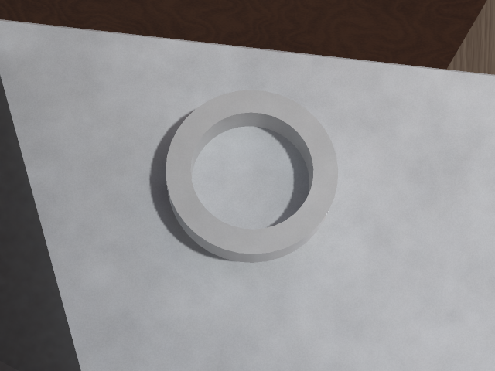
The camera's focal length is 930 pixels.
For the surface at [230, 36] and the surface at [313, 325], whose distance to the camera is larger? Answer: The surface at [230, 36].
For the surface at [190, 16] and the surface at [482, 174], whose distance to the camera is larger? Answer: The surface at [190, 16].
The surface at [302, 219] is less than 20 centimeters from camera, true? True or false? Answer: False.
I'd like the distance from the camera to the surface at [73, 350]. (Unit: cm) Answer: 55.1 centimeters.
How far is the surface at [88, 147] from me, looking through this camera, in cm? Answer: 59.9 centimeters.
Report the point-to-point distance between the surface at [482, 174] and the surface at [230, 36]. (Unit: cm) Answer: 53.5 centimeters.
